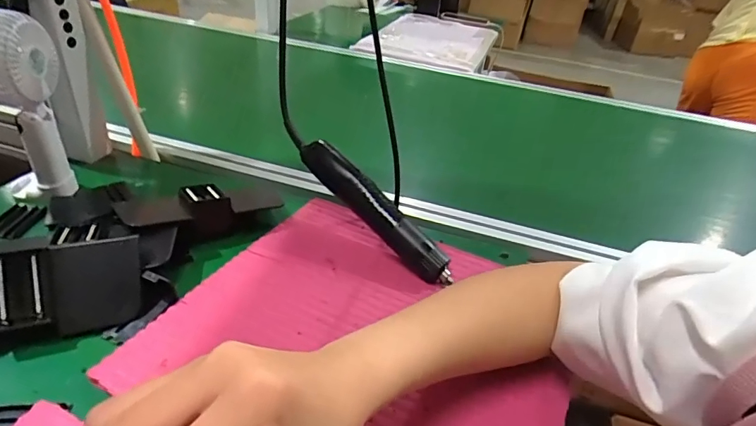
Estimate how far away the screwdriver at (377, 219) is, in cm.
48.2
